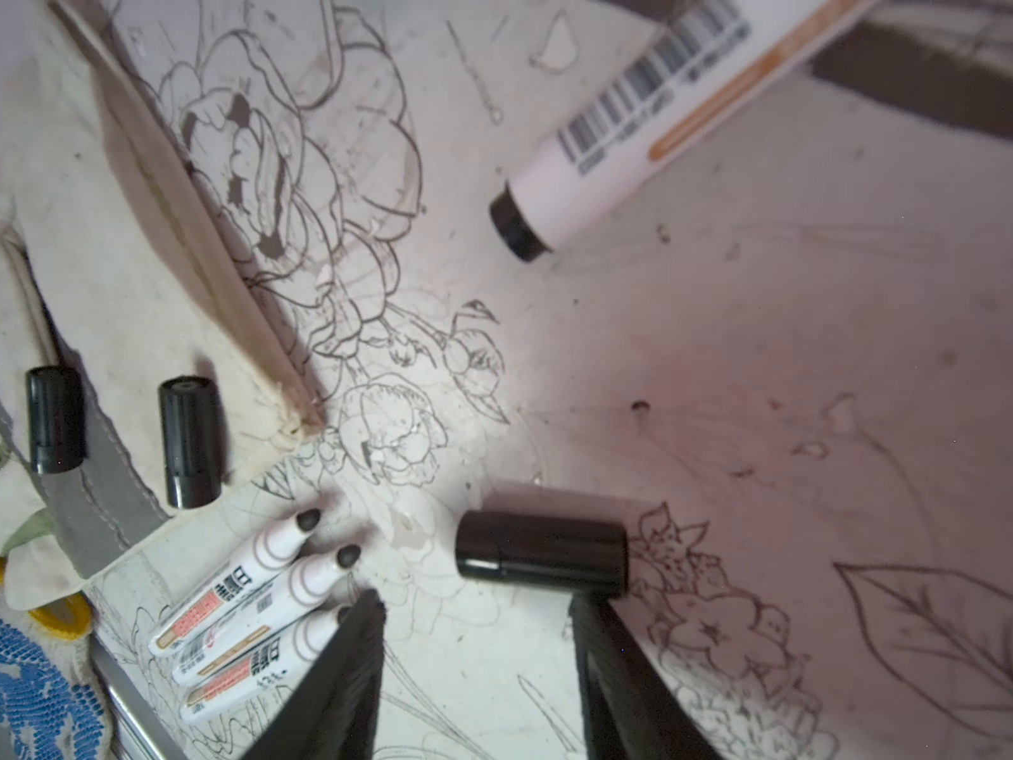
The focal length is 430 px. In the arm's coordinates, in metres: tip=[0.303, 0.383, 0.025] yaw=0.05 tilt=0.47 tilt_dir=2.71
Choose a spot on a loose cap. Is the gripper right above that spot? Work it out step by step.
Loose cap: at (541, 550)
Spot straight below the gripper: (492, 577)
Gap right in the image ≈ 0.014 m
Gap up in the image ≈ 0.016 m
Image right, in the arm's axes = (cos(yaw), sin(yaw)) = (cos(0.05), sin(0.05)) = (0.999, 0.050)
Image up, in the arm's axes = (-sin(yaw), cos(yaw)) = (-0.050, 0.999)
Move = gap right * image right + gap up * image up = 0.014 * (0.999, 0.050) + 0.016 * (-0.050, 0.999) = (0.013, 0.017) m
Goal = tip + move = (0.303, 0.383) + (0.013, 0.017) = (0.316, 0.400) m
Length of the move = sqrt(0.013^2 + 0.017^2) = 0.021 m
Lined up (within 0.02 m)? 0.021 >= 0.02, so no
